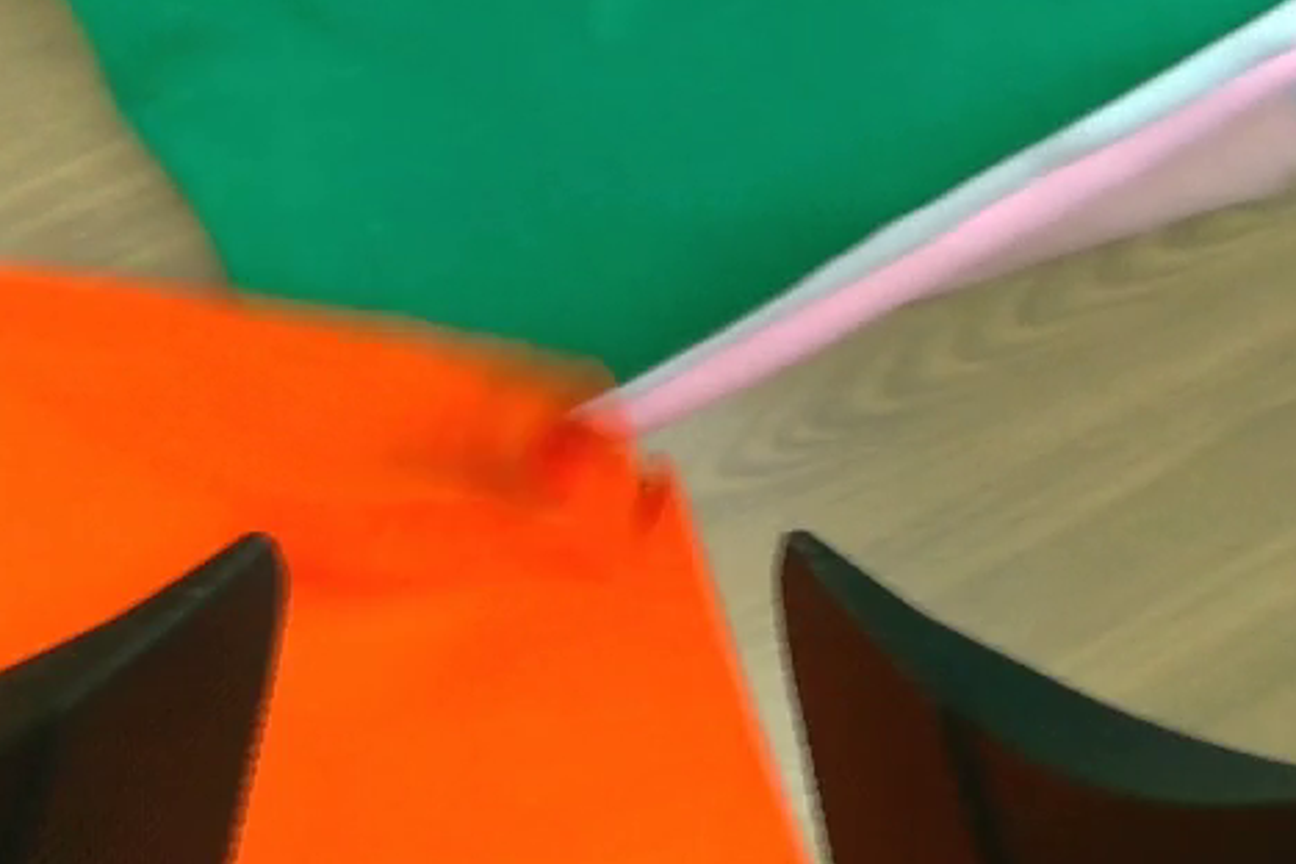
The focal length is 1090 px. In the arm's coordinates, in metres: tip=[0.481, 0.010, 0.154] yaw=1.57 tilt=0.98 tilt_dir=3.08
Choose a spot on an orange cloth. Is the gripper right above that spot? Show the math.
Orange cloth: at (519, 851)
Where the gripper would land: (497, 546)
Offset right in the image ≈ 0.005 m
Offset up in the image ≈ -0.075 m
Image right, in the arm's axes = (cos(yaw), sin(yaw)) = (cos(1.57), sin(1.57)) = (0.001, 1.000)
Image up, in the arm's axes = (-sin(yaw), cos(yaw)) = (-1.000, 0.001)
Move = offset right × image right + offset up × image up = 0.005 × (0.001, 1.000) + (-0.075) × (-1.000, 0.001) = (0.075, 0.005) m
Goal = tip + move = (0.481, 0.010) + (0.075, 0.005) = (0.556, 0.015) m
Length of the move = √(0.075² + 0.005²) = 0.075 m
Lined up (within 0.02 m)? 0.075 ≥ 0.02, so no
